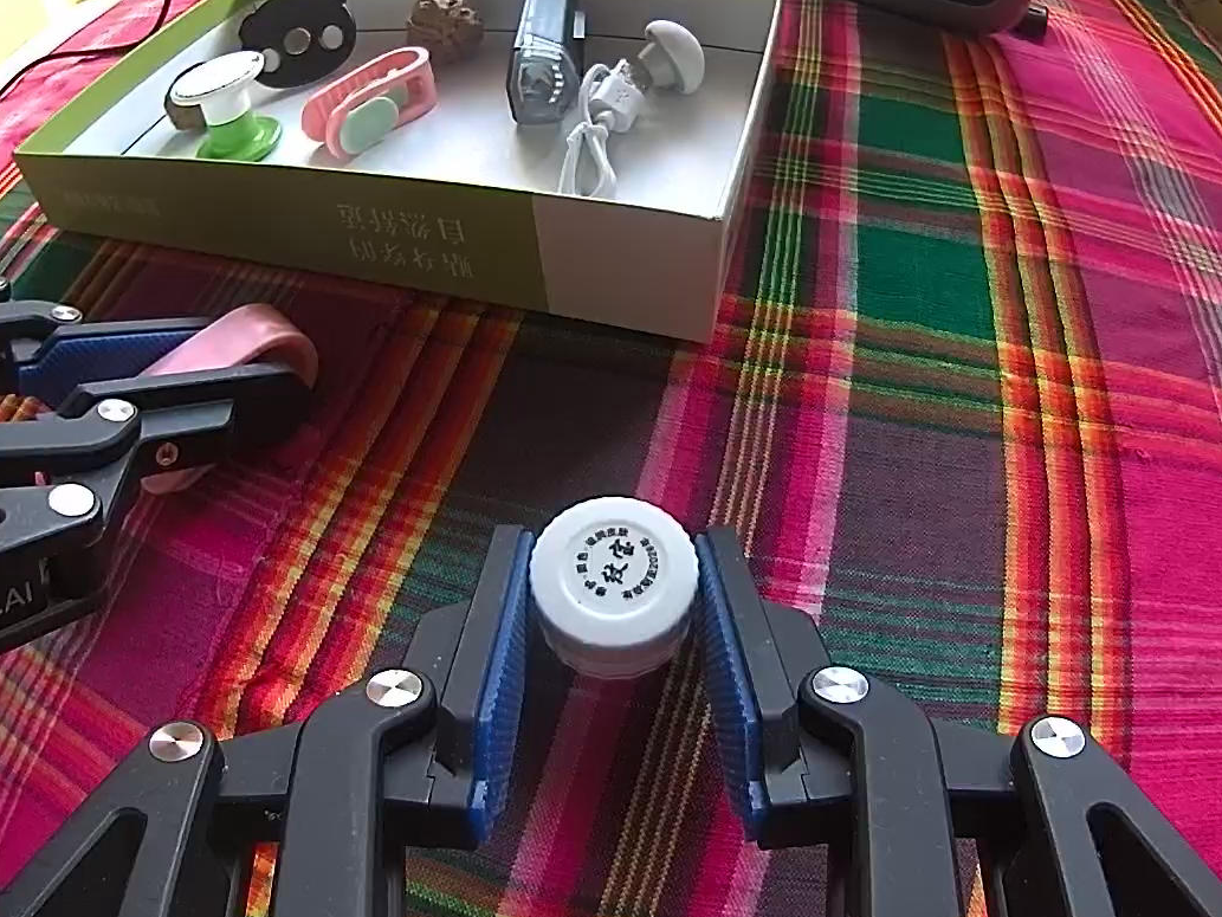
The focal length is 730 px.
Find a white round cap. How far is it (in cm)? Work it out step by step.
Pixel: (614, 567)
Opposite edges: (613, 497), (613, 677)
Size in pixels = 677 - 497 = 180 px
Physical size ~ 3.0 cm
Distance from the camera = focal length * physical size / size in pixels = 730 * 3.0 / 180 = 12.2 cm
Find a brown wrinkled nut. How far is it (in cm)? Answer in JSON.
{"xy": [444, 23], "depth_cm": 23.4}
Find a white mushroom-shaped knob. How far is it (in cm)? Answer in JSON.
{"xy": [673, 55], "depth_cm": 21.1}
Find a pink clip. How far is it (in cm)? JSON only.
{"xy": [377, 97], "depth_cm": 21.4}
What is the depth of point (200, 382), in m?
0.13
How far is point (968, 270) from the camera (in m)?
0.18
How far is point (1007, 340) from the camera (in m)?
0.16
